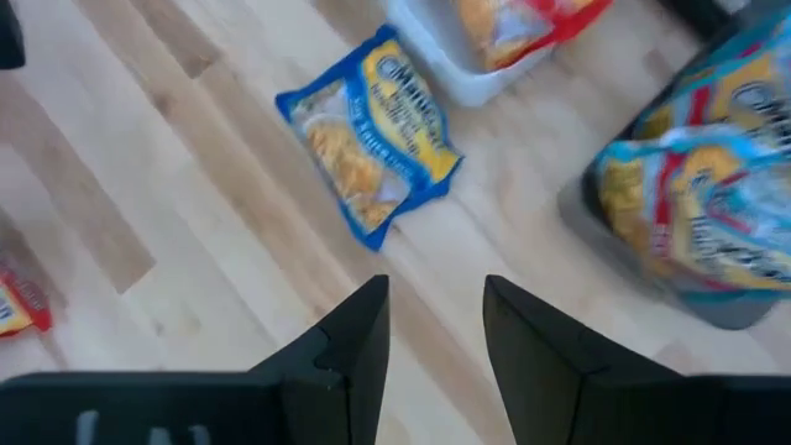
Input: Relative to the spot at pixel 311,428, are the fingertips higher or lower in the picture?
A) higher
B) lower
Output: A
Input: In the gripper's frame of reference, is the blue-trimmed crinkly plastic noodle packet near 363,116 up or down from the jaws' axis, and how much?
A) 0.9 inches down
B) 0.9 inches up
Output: B
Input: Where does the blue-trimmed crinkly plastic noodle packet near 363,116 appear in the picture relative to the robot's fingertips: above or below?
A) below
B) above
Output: B
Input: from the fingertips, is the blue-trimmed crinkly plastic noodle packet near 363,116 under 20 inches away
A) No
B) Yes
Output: B
